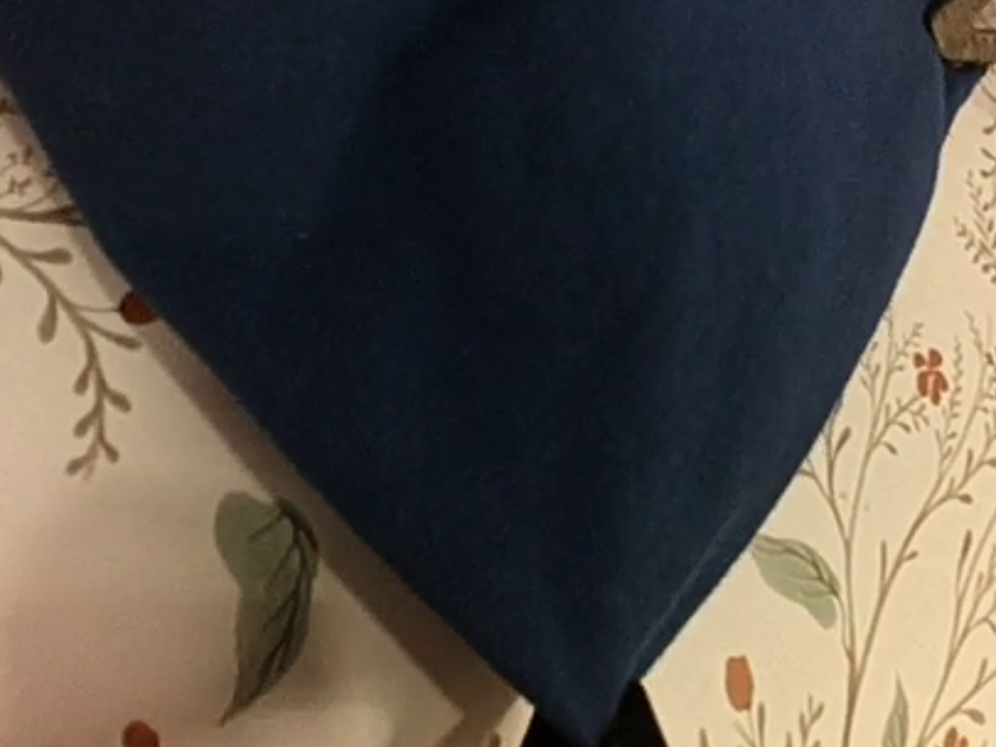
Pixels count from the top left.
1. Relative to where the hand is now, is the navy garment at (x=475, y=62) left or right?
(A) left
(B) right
(A) left
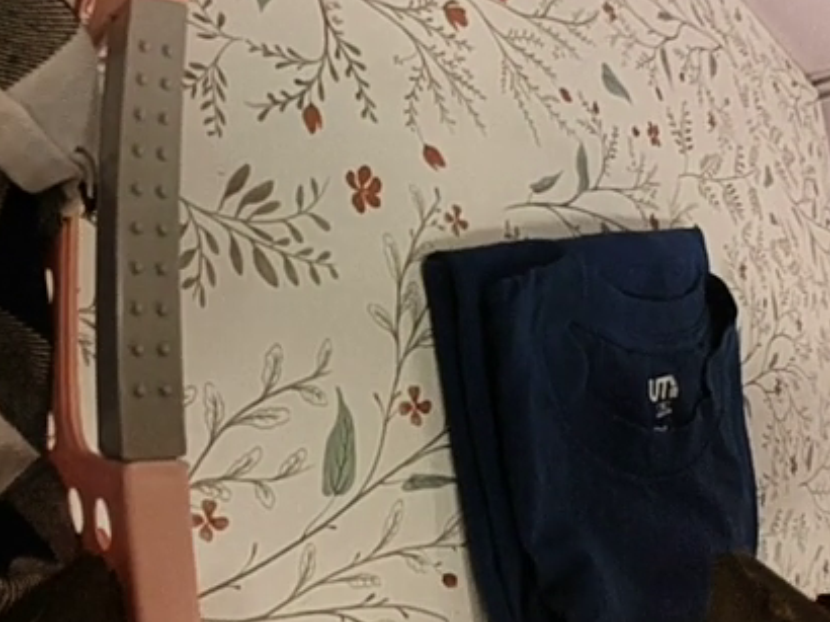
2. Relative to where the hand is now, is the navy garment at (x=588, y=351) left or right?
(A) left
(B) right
(B) right
